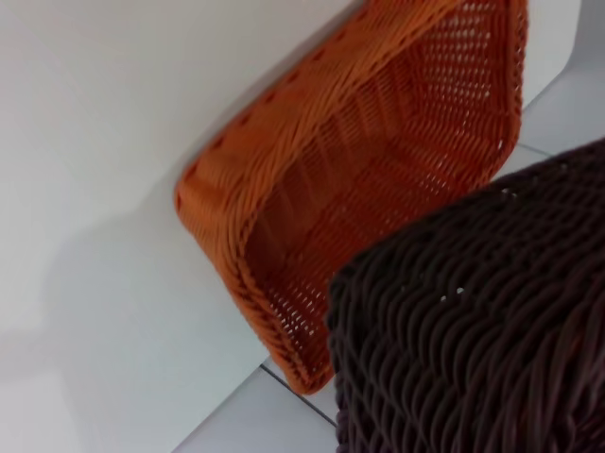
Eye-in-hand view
- Determine whether the surface at (170, 96) or the surface at (27, 16) is closer to the camera.
- The closer one is the surface at (27, 16).
- Tell me if the surface at (6, 53) is beyond 14 centimeters from the camera.
- yes
- Camera-wise, the surface at (146, 96) or the surface at (91, 351), which is closer?
- The surface at (146, 96) is in front.
- The surface at (6, 53) to the surface at (170, 96), how far in cm? A rough figure will do.
- They're about 9 centimeters apart.
- Please tell me the depth of the surface at (48, 251) as seen from the camera. Answer in cm. A rough figure will do.
- Depth: 31 centimeters.
